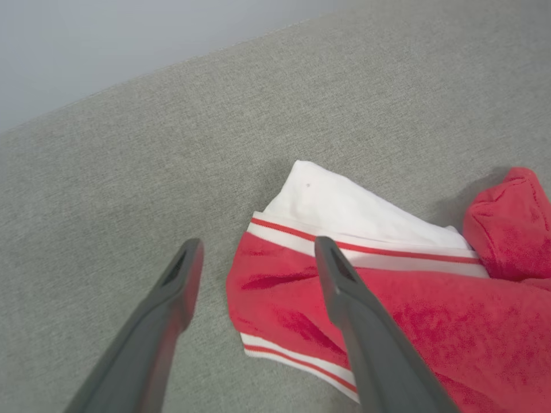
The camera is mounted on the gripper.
From the camera's point of view, which is nearer: the garment at pixel x=470, y=321 or the surface at x=534, y=249? -> The garment at pixel x=470, y=321.
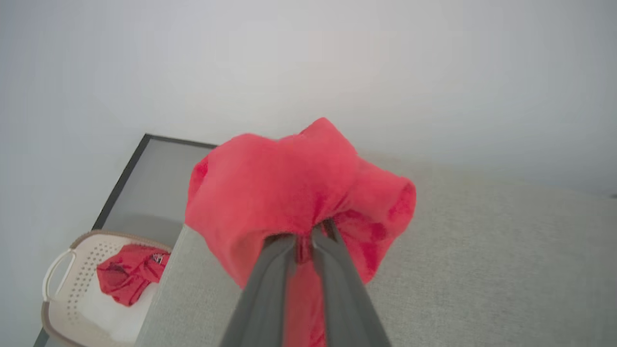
From the camera's point of view, which is nearer: the surface at x=55, y=263 or the surface at x=531, y=274? -> The surface at x=531, y=274.
